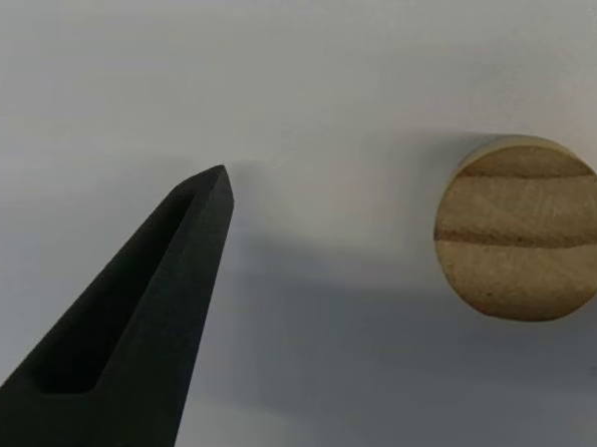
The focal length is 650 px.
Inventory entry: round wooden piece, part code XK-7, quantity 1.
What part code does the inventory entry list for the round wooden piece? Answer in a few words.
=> Part code XK-7
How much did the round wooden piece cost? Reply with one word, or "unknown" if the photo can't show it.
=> Unknown
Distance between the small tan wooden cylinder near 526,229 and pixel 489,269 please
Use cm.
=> 1.0
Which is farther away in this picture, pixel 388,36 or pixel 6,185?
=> pixel 6,185
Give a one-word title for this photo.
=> Gripper
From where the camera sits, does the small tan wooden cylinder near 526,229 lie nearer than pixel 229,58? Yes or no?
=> Yes
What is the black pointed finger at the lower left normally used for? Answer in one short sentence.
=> It is normally used to help a gripper grasp and hold objects.
